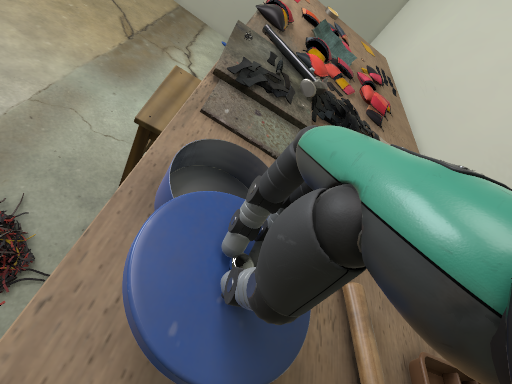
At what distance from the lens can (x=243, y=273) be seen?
0.535 feet

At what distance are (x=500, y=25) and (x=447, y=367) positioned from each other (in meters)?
1.195

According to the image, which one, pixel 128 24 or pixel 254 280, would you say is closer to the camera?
pixel 254 280

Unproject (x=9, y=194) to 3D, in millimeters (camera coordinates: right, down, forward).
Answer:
(-760, 8, 859)

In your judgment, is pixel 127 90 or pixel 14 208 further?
pixel 127 90

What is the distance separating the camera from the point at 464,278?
0.061 m

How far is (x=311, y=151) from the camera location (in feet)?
0.433

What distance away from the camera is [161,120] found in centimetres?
77.6

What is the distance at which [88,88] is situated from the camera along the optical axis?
4.057ft

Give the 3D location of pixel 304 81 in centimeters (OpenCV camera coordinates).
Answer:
(11.5, -26.2, 66.0)

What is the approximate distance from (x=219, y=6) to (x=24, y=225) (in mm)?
1972

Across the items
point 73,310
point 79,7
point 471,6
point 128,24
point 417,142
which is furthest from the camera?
point 128,24

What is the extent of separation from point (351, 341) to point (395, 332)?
103 millimetres

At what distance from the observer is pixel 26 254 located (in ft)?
2.599

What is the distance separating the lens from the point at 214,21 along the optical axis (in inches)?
84.54

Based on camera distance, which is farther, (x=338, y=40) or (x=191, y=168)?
(x=338, y=40)

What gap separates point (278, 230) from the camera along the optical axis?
0.110 m

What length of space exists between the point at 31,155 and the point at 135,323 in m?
1.069

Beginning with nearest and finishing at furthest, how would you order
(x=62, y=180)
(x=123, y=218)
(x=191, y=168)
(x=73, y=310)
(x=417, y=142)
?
(x=73, y=310) < (x=123, y=218) < (x=191, y=168) < (x=62, y=180) < (x=417, y=142)

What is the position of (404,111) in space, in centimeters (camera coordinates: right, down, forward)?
(63.0, -34.1, 118.1)

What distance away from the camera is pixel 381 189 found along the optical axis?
0.280 ft

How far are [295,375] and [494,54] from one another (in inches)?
47.67
